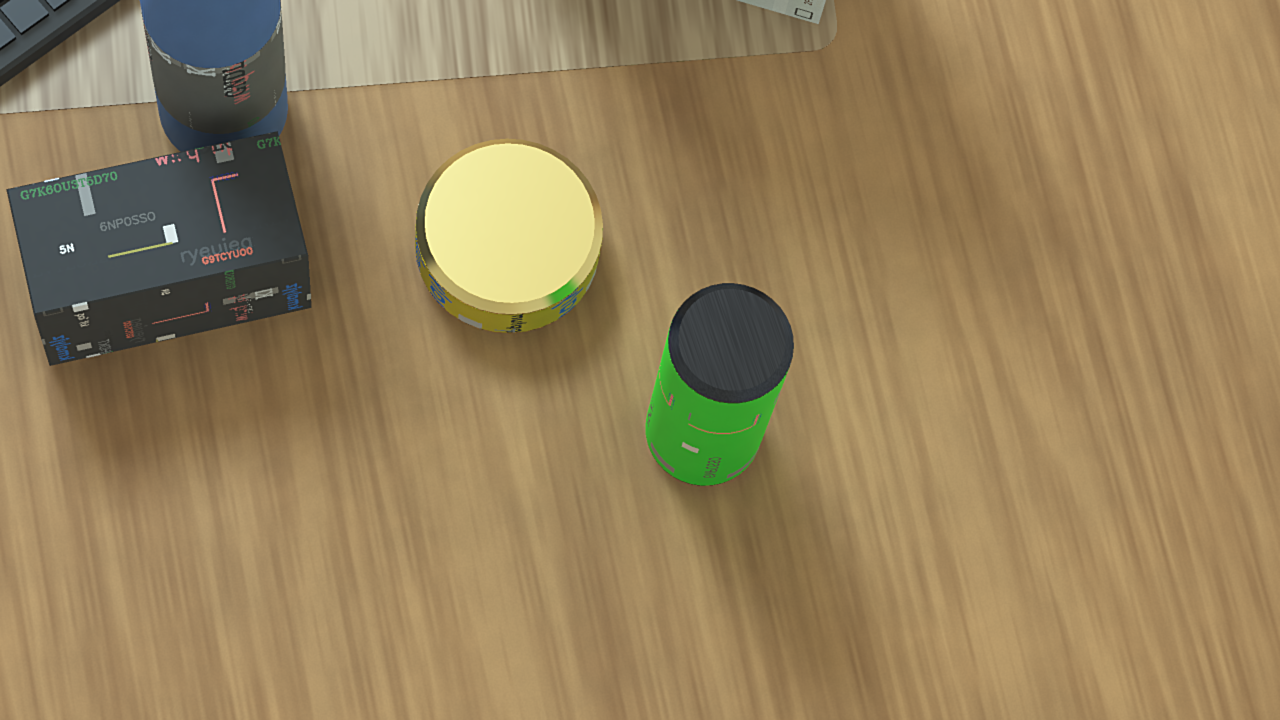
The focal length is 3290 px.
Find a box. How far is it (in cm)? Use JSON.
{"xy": [161, 248], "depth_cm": 143.3}
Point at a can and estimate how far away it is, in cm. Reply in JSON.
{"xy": [718, 383], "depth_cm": 136.7}
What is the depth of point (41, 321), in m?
1.43
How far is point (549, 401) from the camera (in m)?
1.50
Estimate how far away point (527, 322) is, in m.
1.49
